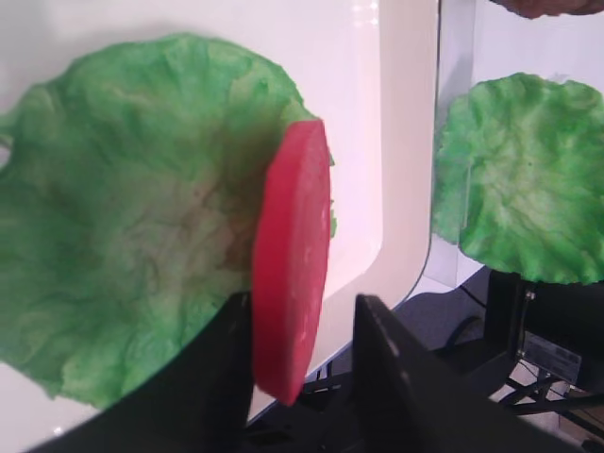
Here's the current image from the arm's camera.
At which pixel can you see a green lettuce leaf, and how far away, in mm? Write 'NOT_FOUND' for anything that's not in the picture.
(124, 237), 132 mm

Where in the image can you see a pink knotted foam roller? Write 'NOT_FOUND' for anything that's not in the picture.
NOT_FOUND

